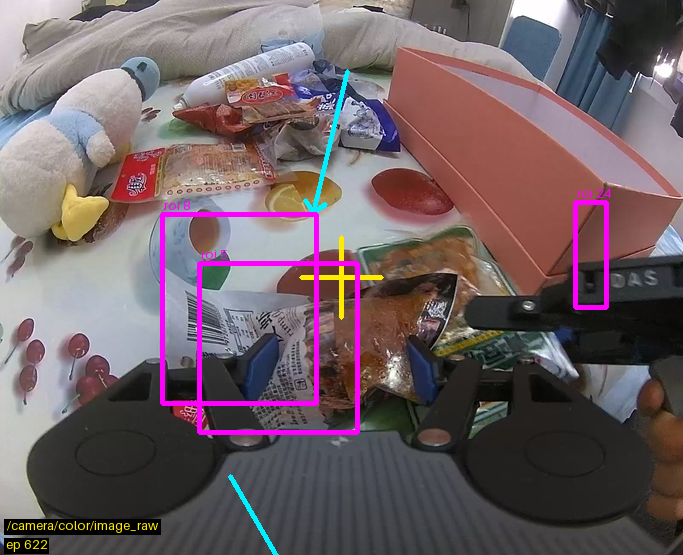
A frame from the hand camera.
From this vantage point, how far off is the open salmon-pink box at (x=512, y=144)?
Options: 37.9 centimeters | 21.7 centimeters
21.7 centimeters
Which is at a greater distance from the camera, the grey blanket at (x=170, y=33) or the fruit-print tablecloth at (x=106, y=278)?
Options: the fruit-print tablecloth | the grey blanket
the grey blanket
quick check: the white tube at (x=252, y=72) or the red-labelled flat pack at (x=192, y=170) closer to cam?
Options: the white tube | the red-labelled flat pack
the red-labelled flat pack
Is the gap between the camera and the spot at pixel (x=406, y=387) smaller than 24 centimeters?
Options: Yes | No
Yes
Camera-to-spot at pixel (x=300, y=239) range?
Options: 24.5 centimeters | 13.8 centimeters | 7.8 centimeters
24.5 centimeters
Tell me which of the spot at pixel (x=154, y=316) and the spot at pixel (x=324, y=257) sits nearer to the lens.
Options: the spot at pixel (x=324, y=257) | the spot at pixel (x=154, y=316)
the spot at pixel (x=154, y=316)
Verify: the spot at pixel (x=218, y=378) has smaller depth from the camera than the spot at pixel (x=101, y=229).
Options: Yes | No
Yes
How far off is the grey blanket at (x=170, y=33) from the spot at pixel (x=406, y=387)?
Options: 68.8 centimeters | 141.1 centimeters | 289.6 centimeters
68.8 centimeters
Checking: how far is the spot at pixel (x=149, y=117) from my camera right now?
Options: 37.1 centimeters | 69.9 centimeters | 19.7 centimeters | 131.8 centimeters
37.1 centimeters
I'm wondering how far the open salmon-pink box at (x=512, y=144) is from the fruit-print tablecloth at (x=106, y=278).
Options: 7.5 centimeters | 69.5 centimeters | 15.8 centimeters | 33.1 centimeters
33.1 centimeters
